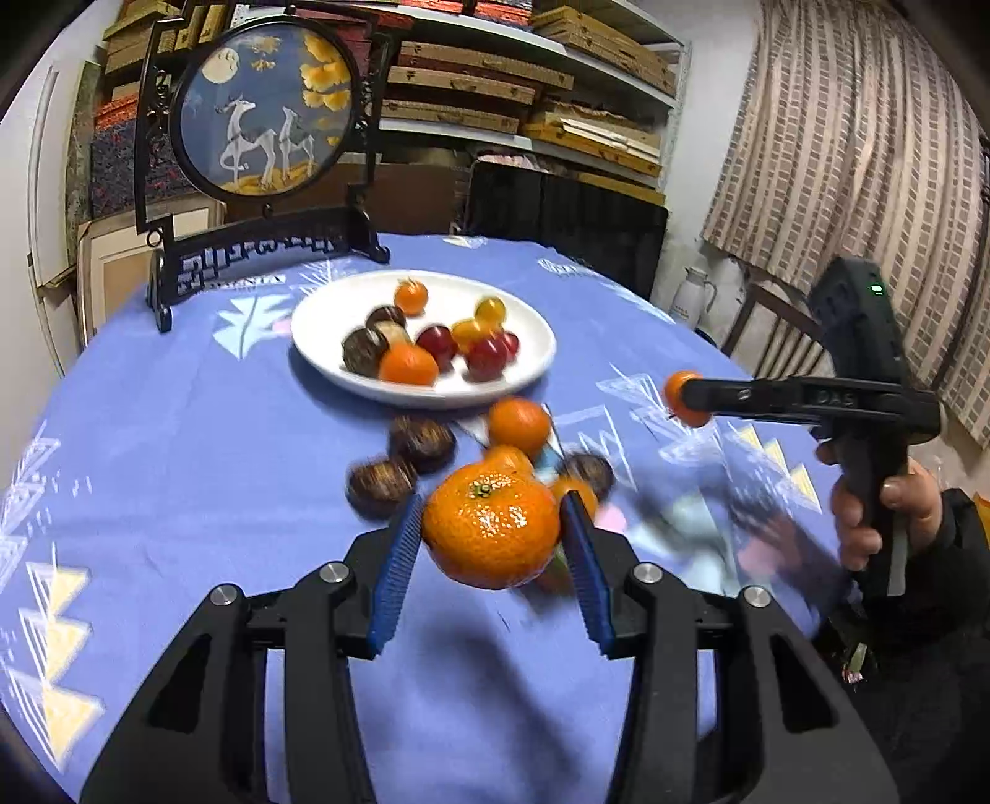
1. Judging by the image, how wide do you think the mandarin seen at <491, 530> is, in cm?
About 4.2 cm
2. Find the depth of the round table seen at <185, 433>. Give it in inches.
About 8.8 in
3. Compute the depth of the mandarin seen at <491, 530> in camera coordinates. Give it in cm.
About 10.3 cm
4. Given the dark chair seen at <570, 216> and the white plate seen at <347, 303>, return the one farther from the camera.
The dark chair
